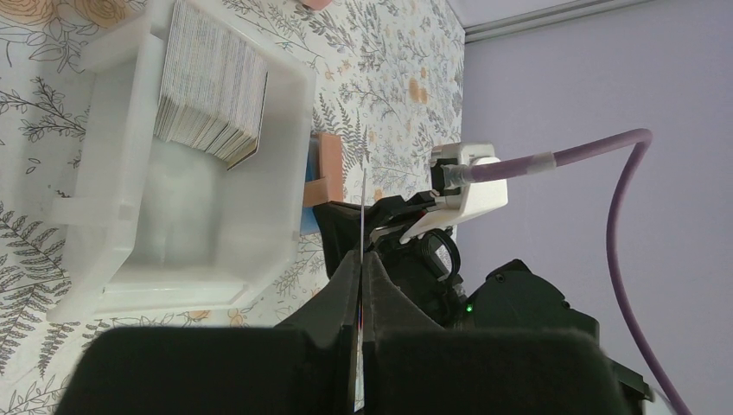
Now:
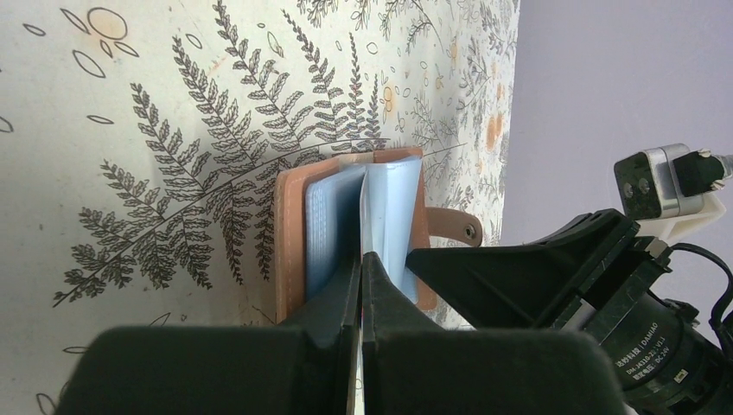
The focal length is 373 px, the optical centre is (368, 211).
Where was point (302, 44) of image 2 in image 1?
[340, 108]
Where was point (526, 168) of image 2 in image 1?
hidden
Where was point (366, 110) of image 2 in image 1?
[361, 137]
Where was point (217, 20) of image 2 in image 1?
[319, 97]
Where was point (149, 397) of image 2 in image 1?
on the gripper
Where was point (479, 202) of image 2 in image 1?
hidden
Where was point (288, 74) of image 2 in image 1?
[335, 116]
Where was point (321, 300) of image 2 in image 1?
on the gripper
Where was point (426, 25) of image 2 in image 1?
[391, 111]
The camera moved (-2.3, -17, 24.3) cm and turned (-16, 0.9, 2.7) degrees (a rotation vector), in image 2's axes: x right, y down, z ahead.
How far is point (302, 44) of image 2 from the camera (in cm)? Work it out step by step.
In image 1: (340, 108)
Lens distortion: small
Corrected for the turn = (340, 108) rotated by (16, -0.9, -2.7) degrees = (322, -15)
Shift in y = -15 - 44 = -59 px
Pixels from centre = -15 - 211 = -226 px
Depth = (focal length * move down - pixels from centre * move ahead) / shift = (373 * (-17) - (-226) * 24.3) / (-59) = (-6341 - (-5491.8)) / (-59) = -849.2 / (-59) = 14.4 cm
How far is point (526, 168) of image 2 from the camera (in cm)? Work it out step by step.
In image 1: hidden, so can't triangulate
Depth: about 56.2 cm
